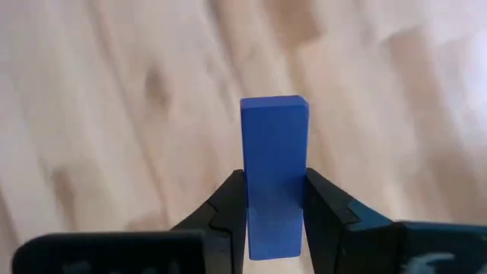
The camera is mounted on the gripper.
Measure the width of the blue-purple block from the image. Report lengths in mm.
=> 23 millimeters
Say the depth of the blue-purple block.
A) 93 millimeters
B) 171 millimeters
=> A
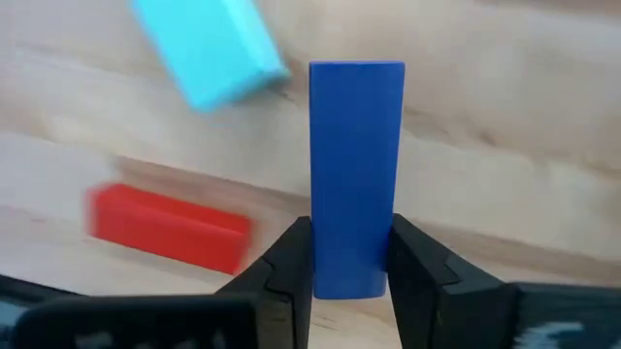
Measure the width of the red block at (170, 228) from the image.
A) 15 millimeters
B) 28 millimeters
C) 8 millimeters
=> B
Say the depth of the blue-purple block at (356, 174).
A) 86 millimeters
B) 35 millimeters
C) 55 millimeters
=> A
